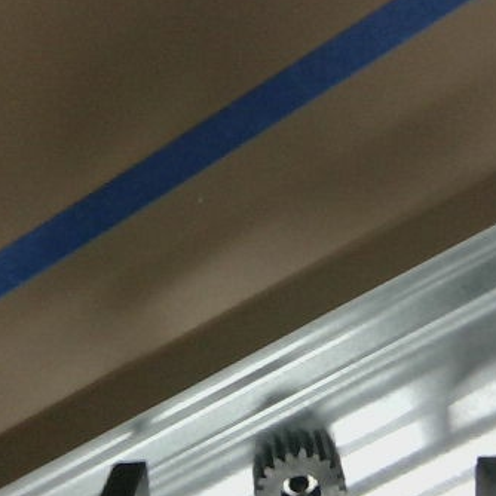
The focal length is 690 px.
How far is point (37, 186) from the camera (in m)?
0.171
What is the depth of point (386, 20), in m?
0.164
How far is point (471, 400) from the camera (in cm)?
16.9
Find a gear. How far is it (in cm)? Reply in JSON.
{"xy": [296, 471], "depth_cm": 15.8}
